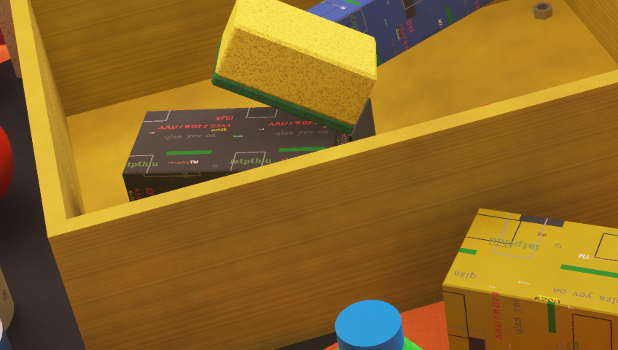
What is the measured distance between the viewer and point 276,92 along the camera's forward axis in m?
0.796

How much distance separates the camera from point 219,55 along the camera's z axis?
80.2 centimetres

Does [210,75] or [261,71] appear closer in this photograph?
[261,71]

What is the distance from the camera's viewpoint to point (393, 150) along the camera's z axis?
28.92 inches

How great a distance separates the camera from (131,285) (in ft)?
2.437

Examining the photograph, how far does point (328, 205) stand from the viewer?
2.444ft

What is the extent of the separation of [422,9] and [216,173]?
0.675 feet

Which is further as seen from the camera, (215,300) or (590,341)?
(215,300)

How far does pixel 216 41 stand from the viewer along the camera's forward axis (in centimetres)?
100.7

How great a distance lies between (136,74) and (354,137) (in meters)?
0.207

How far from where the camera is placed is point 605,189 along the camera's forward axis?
0.788 metres

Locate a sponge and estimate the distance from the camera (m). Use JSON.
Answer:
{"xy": [296, 63], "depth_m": 0.786}

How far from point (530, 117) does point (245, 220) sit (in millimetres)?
162

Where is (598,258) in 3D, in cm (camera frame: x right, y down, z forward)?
(14.8, 4.3, 71.0)

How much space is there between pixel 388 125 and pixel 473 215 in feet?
0.604

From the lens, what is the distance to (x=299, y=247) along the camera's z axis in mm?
757

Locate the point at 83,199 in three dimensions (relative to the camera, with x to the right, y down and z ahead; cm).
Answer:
(-15.1, 1.6, 93.0)
